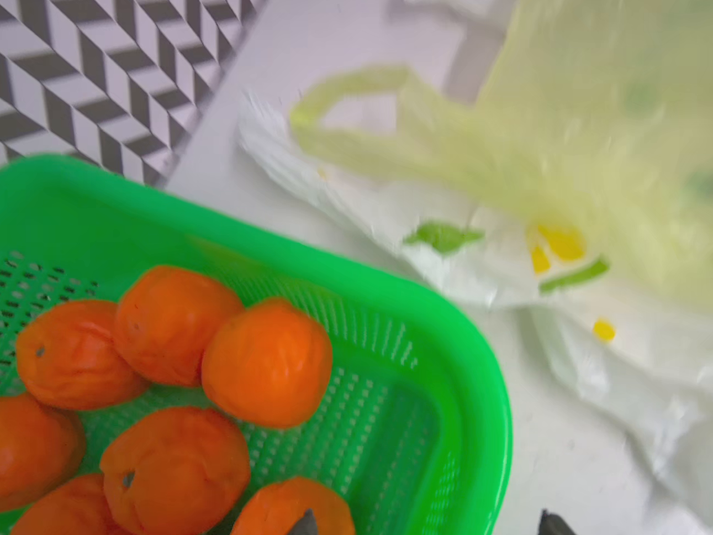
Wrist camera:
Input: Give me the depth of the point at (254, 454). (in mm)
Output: around 244 mm
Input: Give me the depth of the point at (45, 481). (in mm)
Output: around 242 mm
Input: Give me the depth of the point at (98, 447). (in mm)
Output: around 273 mm
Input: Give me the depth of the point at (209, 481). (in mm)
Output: around 201 mm
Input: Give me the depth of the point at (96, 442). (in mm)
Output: around 275 mm
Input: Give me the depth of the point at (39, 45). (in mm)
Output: around 316 mm
